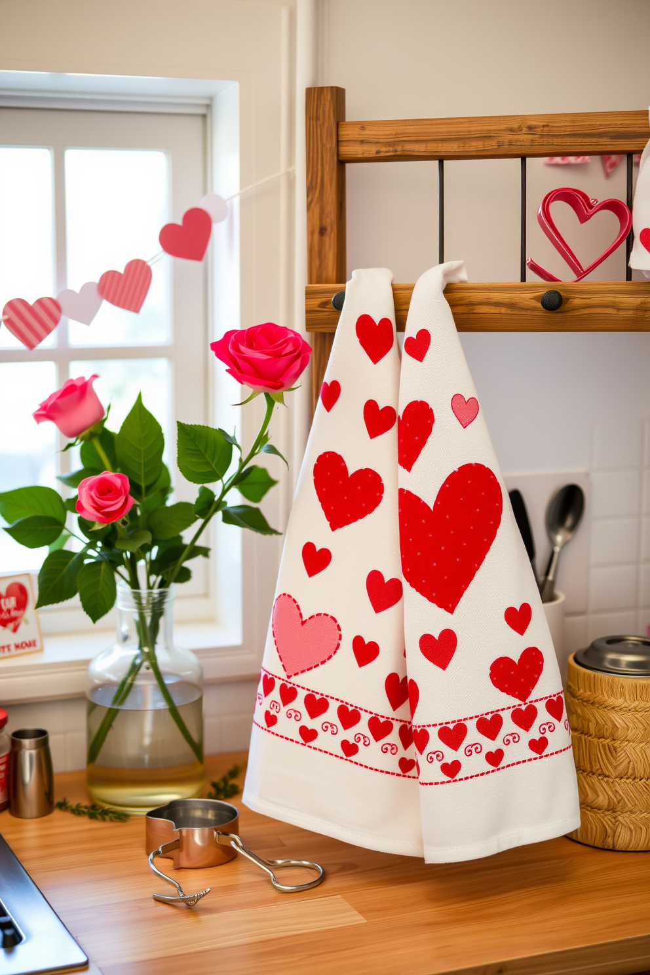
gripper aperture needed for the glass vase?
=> 0.10 m.
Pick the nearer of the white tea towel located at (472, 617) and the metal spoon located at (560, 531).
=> The white tea towel.
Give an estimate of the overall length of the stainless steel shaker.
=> 0.08 m.
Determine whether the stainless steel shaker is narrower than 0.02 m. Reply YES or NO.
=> NO.
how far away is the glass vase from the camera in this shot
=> 1.30 m.
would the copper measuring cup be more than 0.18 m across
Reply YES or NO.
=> NO.
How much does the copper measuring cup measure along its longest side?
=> 0.16 m.
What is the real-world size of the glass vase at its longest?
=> 0.20 m.
